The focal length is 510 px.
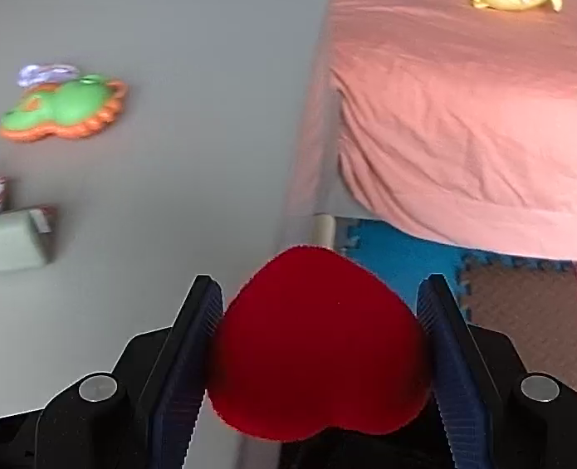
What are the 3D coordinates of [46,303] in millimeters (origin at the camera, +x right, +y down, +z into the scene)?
(-108, 33, 211)

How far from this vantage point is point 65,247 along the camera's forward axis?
23.0 cm

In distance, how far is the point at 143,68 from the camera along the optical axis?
324mm

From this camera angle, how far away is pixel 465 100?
2.624 feet

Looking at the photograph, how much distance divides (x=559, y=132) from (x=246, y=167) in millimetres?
745

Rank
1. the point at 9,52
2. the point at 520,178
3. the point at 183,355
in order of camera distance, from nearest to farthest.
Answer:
the point at 183,355 → the point at 9,52 → the point at 520,178

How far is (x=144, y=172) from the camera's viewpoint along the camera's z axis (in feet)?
0.856

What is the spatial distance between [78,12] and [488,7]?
855 millimetres

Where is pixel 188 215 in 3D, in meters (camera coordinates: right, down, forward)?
(-0.047, -0.009, 0.242)

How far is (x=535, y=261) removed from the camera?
42.43 inches

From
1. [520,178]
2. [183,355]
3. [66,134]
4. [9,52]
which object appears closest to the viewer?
[183,355]

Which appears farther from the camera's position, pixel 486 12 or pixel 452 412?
pixel 486 12

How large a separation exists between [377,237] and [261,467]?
3.200ft

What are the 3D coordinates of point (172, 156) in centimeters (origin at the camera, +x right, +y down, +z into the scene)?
(-6.2, -4.1, 26.7)

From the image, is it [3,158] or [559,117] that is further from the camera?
[559,117]

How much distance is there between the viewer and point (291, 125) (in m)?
0.281

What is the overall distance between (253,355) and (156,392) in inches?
0.92

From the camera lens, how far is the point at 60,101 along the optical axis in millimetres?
264

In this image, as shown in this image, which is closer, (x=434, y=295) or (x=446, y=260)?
(x=434, y=295)

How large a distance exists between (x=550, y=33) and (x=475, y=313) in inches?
23.41

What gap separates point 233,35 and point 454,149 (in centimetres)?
61.1

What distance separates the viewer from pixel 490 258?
1.097m

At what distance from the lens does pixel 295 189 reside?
26.8 centimetres
